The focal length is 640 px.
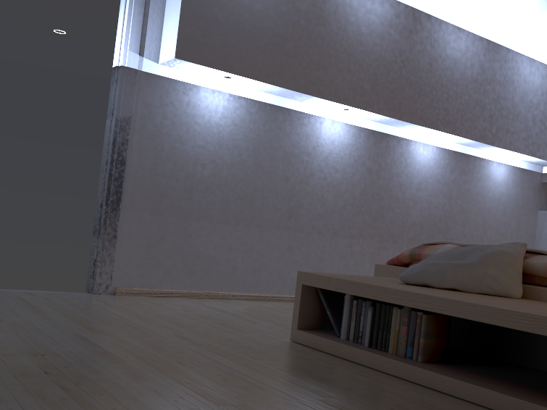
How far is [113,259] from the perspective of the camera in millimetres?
3718

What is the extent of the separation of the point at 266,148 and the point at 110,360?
2.45 metres

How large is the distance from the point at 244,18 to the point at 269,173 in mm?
1000

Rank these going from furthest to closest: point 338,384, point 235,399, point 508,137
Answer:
point 508,137 → point 338,384 → point 235,399

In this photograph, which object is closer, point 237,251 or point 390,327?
point 390,327

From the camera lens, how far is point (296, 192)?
4.41 meters

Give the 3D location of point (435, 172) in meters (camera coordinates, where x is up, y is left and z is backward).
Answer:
(0.26, -1.32, -5.16)

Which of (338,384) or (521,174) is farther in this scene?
(521,174)

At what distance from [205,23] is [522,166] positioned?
3.42 metres

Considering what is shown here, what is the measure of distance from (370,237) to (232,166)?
1.29 meters

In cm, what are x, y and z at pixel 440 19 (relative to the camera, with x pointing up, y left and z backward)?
(140, -126, -483)

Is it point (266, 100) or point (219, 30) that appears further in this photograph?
point (266, 100)

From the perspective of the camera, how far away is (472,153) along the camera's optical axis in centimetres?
540

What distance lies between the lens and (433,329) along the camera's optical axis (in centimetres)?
227

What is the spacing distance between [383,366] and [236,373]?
571 mm

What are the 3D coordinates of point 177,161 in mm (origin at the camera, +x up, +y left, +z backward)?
(260, 581, -3929)

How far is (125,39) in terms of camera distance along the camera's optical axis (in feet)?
12.3

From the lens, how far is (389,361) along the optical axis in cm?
225

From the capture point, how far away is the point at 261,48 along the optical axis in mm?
3979

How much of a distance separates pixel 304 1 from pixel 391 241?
190 centimetres

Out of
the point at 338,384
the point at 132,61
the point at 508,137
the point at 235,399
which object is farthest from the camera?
the point at 508,137

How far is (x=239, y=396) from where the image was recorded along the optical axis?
1.74 m

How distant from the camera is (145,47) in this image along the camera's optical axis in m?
3.81
